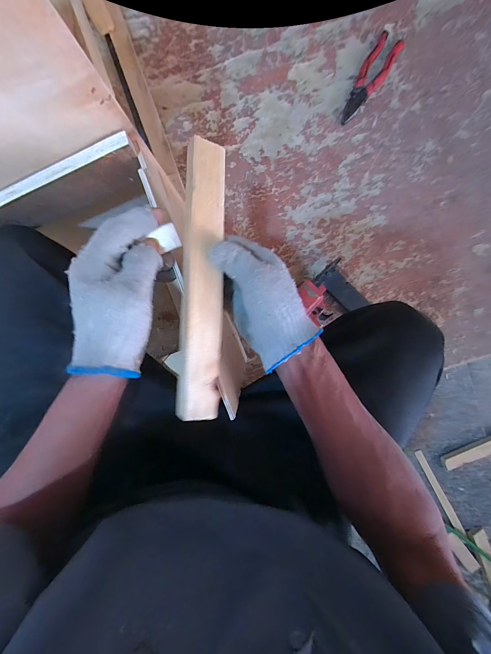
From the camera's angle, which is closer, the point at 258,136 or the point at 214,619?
the point at 214,619

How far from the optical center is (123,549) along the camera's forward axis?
0.22 meters

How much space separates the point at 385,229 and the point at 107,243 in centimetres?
60.3

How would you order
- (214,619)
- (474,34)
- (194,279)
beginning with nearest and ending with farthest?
(214,619) → (194,279) → (474,34)

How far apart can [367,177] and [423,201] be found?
0.451 feet

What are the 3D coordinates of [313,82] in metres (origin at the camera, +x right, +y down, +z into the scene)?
(0.147, -0.524, 0.604)

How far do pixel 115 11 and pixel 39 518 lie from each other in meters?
0.89

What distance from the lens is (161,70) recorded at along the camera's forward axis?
60.5 cm

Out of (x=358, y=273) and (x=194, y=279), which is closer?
(x=194, y=279)

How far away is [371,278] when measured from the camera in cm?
64.8

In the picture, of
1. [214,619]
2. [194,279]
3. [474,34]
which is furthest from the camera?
[474,34]

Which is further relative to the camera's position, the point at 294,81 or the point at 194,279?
the point at 294,81

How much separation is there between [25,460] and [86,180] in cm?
29.2

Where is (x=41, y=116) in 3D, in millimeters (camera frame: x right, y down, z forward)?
(-175, -182, 243)

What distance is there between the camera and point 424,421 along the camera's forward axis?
0.69 metres

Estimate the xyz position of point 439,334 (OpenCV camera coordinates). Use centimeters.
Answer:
(24.9, 0.9, 36.3)

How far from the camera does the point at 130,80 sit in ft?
1.92

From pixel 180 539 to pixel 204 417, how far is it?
0.334ft

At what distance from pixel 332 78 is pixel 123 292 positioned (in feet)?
2.26

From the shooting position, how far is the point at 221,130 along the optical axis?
24.45 inches

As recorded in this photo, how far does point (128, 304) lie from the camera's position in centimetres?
23.1

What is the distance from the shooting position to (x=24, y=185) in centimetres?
30.6

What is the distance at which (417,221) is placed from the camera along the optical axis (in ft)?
2.06
